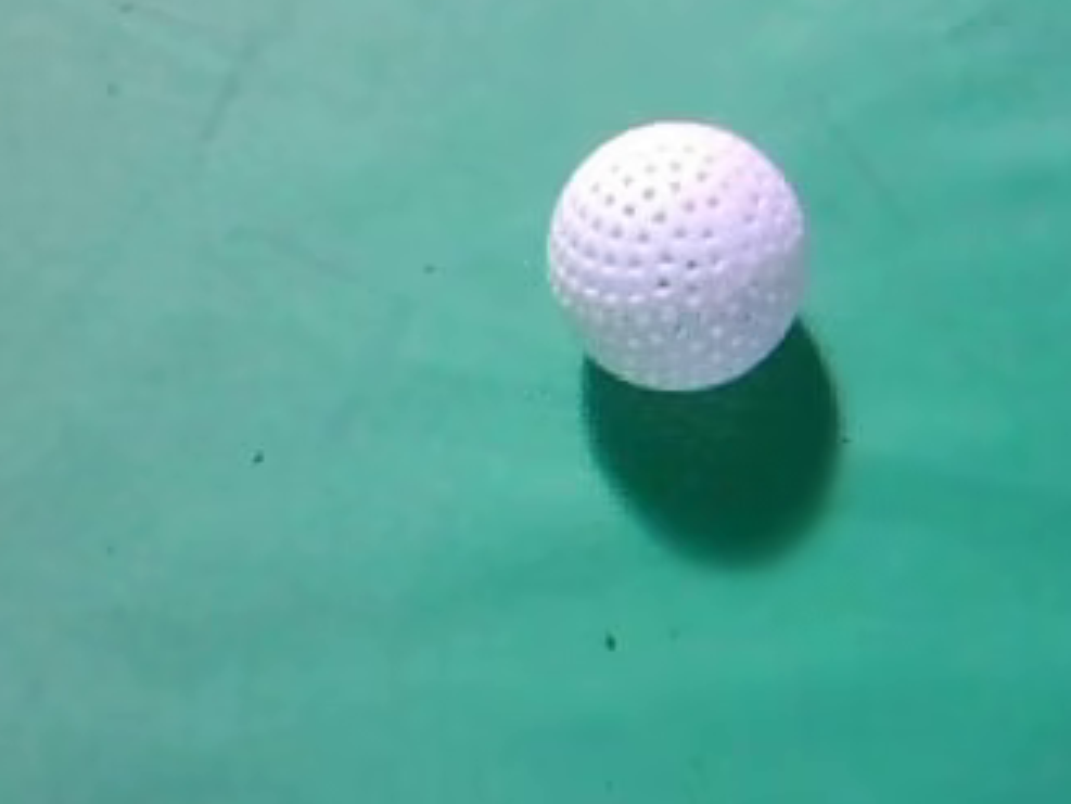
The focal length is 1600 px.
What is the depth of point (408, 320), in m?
0.268
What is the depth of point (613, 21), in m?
0.285
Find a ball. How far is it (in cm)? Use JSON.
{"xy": [678, 226], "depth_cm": 23.1}
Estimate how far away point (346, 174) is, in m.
0.276
